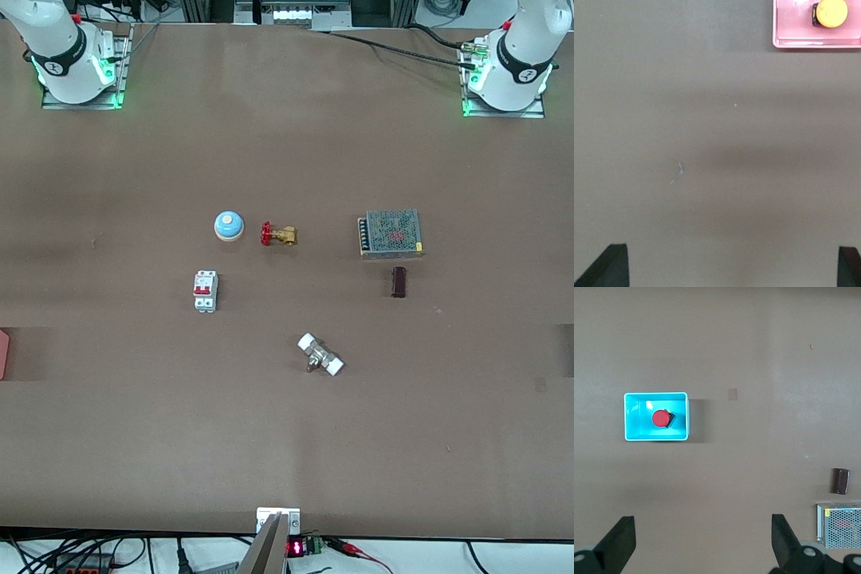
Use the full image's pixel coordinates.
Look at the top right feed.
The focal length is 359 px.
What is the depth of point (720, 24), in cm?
52.9
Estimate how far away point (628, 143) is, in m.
0.573
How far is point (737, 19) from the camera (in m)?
0.527
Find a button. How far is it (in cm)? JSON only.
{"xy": [831, 11], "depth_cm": 44.1}
